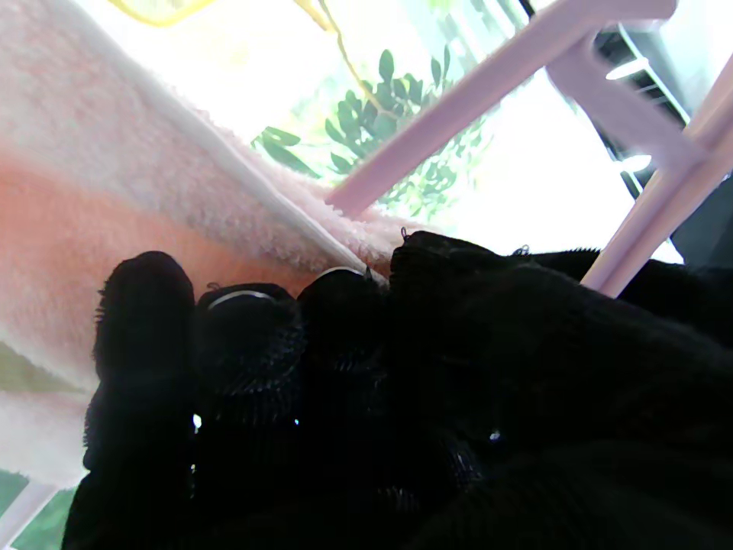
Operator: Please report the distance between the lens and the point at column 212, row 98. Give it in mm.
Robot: 544 mm
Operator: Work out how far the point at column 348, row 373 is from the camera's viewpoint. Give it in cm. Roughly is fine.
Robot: 9 cm
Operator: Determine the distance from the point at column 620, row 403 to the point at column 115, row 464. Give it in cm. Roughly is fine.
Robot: 9 cm
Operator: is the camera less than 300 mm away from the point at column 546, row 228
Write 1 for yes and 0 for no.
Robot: 0
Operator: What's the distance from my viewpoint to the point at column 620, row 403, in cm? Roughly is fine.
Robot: 6 cm
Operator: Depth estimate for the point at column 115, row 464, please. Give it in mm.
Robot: 79 mm
